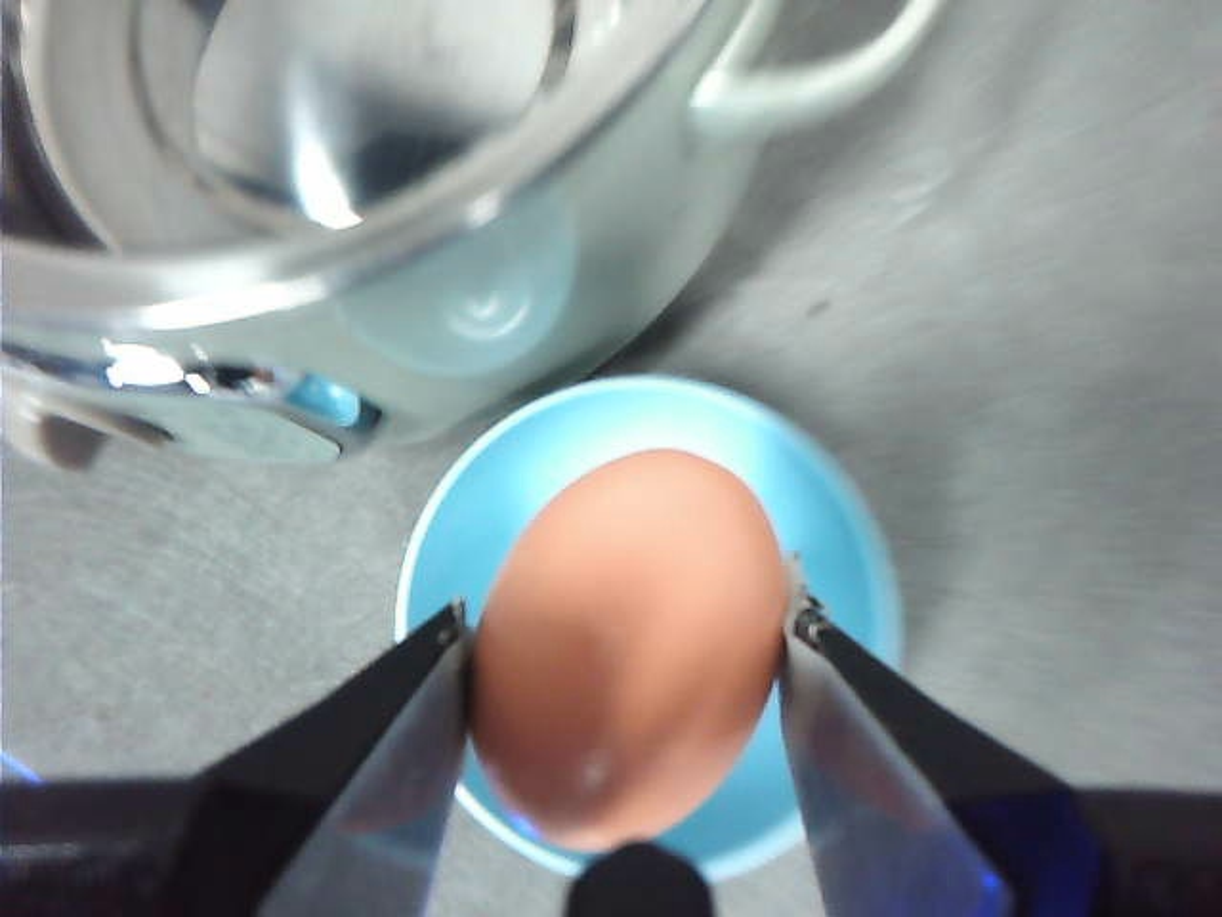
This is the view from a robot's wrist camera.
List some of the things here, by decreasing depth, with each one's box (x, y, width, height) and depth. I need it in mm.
- blue bowl: [395, 376, 506, 505]; 229 mm
- stainless steel pot: [4, 0, 935, 464]; 149 mm

